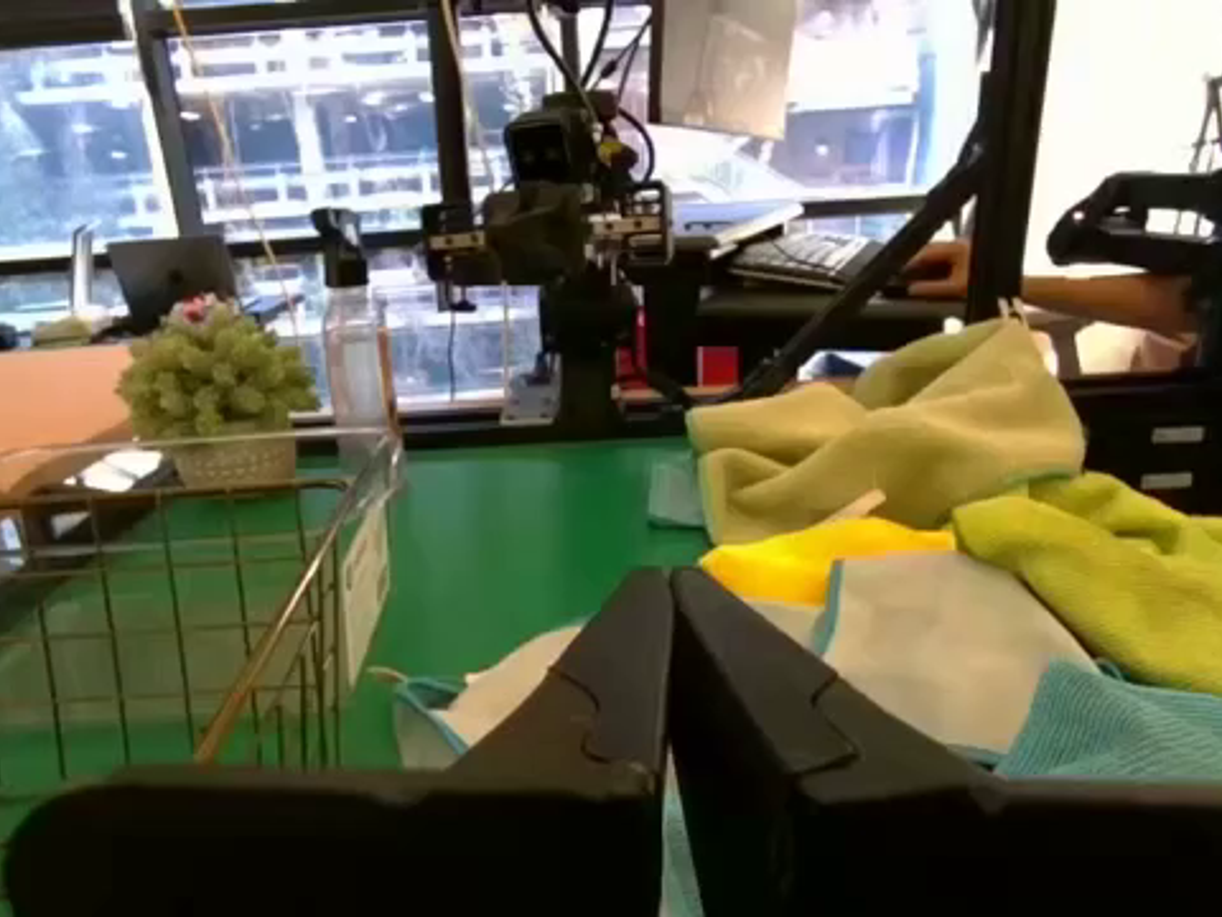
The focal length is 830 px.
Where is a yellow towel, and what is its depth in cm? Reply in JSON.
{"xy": [1197, 599], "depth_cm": 30.9}
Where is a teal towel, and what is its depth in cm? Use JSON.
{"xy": [1111, 729], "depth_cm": 21.0}
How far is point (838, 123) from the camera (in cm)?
335.7
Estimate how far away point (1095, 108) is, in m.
2.818
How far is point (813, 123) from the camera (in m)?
3.346
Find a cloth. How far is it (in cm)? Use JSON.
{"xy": [953, 424], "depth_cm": 47.8}
